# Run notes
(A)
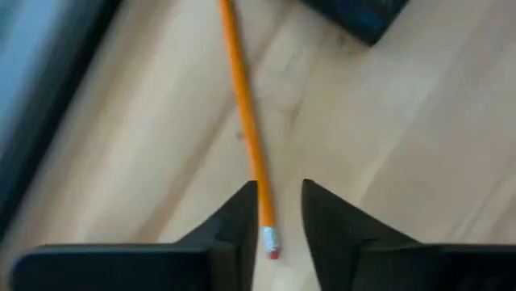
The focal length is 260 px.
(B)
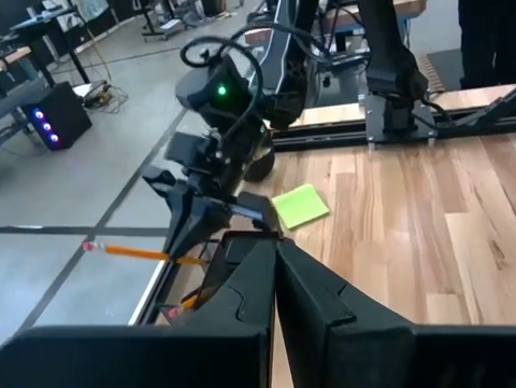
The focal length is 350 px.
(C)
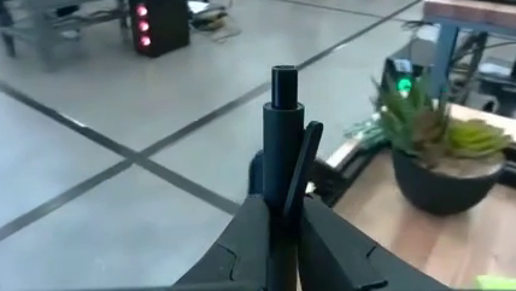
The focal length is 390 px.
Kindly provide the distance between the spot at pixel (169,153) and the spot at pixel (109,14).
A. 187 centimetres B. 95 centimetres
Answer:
A
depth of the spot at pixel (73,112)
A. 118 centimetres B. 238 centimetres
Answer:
B
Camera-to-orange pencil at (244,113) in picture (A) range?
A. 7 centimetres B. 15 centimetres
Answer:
B
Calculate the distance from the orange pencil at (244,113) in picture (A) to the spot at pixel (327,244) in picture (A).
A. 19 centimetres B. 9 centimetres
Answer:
B
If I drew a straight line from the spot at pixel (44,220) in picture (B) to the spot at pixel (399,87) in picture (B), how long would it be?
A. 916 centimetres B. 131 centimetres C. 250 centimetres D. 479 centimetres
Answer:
C
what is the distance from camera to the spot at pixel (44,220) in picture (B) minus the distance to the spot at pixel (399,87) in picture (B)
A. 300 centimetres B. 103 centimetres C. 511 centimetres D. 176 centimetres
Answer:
D
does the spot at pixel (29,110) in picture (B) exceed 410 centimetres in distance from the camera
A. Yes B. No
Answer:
B
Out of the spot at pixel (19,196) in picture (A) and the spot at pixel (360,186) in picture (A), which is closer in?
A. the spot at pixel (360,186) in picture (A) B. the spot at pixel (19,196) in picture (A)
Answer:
A
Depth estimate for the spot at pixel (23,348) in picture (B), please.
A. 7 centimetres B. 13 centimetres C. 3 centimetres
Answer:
C
